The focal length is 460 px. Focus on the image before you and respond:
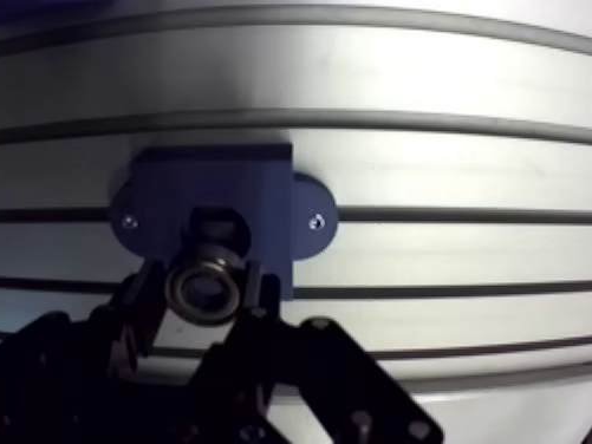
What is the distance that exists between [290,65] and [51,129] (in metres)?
0.134

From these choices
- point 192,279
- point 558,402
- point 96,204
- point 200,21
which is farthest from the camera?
point 558,402

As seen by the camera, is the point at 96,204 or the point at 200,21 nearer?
the point at 200,21

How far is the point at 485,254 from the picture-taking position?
24.4cm

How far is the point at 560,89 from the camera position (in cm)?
19.9

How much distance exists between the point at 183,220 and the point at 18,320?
0.172m

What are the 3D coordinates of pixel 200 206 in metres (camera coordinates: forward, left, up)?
(0.206, 0.044, 0.007)

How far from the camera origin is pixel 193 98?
0.207m

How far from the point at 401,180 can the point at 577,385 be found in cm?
22.5

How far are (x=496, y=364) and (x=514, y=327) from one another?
0.112 ft

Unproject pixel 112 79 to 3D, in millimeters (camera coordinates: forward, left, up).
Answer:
(201, 89, 70)

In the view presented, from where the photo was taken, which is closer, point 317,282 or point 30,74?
point 30,74

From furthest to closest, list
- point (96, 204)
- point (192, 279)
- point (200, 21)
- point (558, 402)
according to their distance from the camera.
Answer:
point (558, 402)
point (96, 204)
point (200, 21)
point (192, 279)

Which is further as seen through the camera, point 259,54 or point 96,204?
point 96,204

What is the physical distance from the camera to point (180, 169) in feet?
0.649

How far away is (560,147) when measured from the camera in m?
0.214

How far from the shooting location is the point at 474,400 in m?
0.285

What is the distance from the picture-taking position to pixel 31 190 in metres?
0.228

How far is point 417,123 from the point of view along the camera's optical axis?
21.7 centimetres

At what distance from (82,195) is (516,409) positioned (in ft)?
1.082

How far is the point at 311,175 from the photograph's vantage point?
0.224 meters

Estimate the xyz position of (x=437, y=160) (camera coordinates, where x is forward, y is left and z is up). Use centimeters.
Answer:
(22.0, -7.1, 3.1)

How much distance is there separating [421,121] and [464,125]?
0.024 metres
